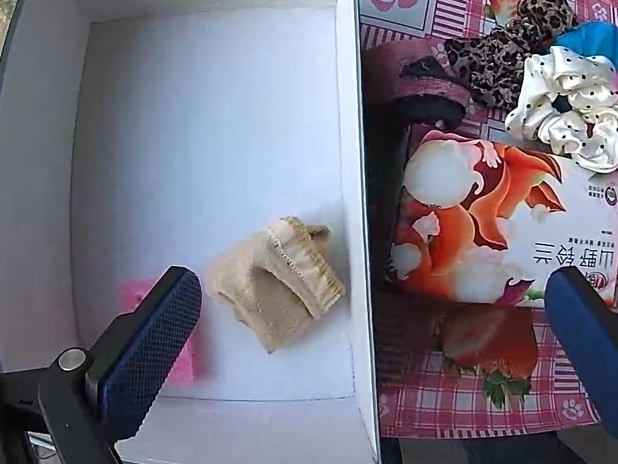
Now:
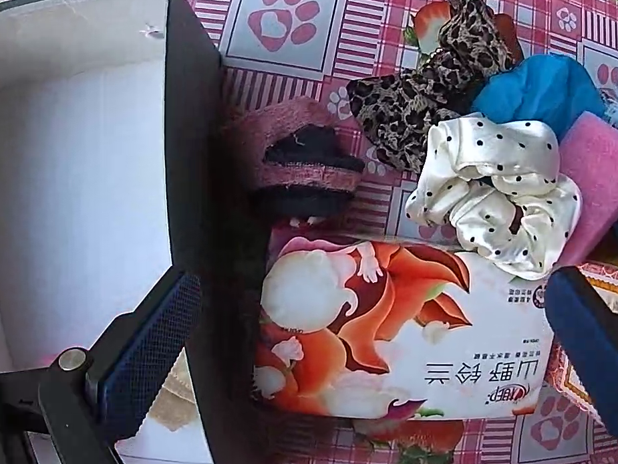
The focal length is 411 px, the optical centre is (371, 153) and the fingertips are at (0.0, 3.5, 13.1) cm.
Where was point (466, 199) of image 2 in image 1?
[551, 116]
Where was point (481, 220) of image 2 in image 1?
[566, 127]
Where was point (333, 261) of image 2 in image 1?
[463, 148]
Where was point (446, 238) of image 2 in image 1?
[537, 147]
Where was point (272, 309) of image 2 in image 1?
[414, 187]
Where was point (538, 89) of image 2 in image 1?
[594, 43]
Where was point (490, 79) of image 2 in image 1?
[557, 38]
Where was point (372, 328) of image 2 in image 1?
[494, 207]
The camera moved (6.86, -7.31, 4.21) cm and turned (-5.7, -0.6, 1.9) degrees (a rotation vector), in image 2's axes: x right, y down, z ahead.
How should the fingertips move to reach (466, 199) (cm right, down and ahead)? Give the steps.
Same point in image 1: (551, 116)
Lens distortion: large, but it mostly cancels out here
Corrected for the turn = (551, 116) rotated by (5.7, 0.6, -1.9) degrees = (557, 68)
Parallax in y = 68 - 199 = -131 px
Pixels from centre = 68 - 153 = -85 px
Depth = (focal length * move down - pixels from centre * move ahead) / parallax = (411 * (-7.31) - (-85) * 4.21) / (-131) = (-3004.41 - (-357.85)) / (-131) = -2646.56 / (-131) = 20.2 cm
Right of the camera = (x - centre x) * depth / focal length = (466 - 371) * 20.2 / 411 = 4.7 cm
Down from the camera = (y - centre y) * depth / focal length = (199 - 153) * 20.2 / 411 = 2.3 cm
Offset = (right, down, depth) - fingertips = (4.7, 2.3, 20.2) - (0.0, 3.5, 13.1) = (4.7, -1.2, 7.1) cm
Between the fingers? no
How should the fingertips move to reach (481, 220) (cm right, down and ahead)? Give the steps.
Same point in image 1: (566, 127)
Lens distortion: large, but it mostly cancels out here
Corrected for the turn = (566, 127) rotated by (5.7, 0.6, -1.9) degrees = (572, 79)
Parallax in y = 79 - 220 = -141 px
Pixels from centre = 79 - 153 = -74 px
Depth = (focal length * move down - pixels from centre * move ahead) / parallax = (411 * (-7.31) - (-74) * 4.21) / (-141) = (-3004.41 - (-311.54)) / (-141) = -2692.87 / (-141) = 19.1 cm
Right of the camera ~ 5.3 cm
Down from the camera ~ 3.2 cm
Offset = (right, down, depth) - fingertips = (5.3, 3.2, 19.1) - (0.0, 3.5, 13.1) = (5.3, -0.3, 6.0) cm
Between the fingers? no
